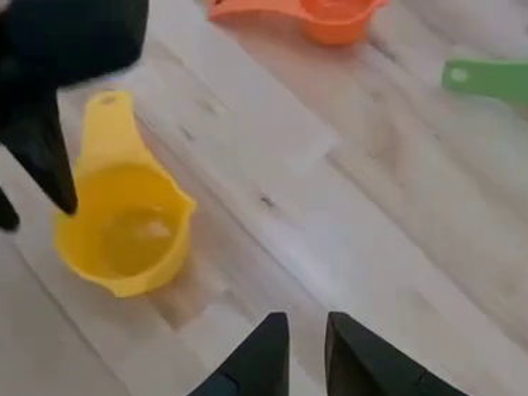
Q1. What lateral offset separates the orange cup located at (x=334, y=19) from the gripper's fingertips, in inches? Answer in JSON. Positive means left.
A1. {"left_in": -1.7}

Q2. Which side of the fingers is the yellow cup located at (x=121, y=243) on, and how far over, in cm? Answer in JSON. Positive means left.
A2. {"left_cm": 10.5}

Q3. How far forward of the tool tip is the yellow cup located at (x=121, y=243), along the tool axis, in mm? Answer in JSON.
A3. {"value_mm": 189}

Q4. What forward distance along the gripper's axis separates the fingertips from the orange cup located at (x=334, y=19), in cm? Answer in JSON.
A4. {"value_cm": 29.1}

